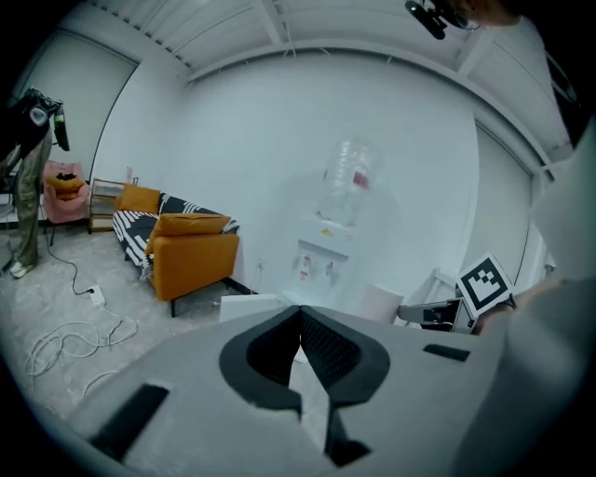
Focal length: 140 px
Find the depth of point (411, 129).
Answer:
approximately 74.9 cm
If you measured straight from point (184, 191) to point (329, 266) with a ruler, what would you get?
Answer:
approximately 184.8 cm
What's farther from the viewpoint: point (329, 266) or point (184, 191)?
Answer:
point (184, 191)
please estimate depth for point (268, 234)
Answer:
approximately 110.7 cm
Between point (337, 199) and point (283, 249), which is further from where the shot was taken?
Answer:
point (283, 249)
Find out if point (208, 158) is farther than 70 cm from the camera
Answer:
yes
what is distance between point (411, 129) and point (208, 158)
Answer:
approximately 192.9 cm
